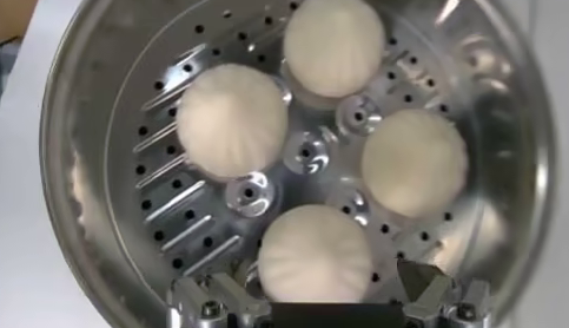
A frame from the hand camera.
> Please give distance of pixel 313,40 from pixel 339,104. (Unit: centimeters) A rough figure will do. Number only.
5
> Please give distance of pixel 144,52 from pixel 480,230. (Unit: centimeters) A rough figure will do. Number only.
28
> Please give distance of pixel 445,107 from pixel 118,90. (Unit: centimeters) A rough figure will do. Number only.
25
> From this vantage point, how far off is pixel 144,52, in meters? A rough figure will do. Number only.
0.29
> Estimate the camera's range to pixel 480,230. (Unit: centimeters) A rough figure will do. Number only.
26
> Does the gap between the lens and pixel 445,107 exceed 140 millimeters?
yes
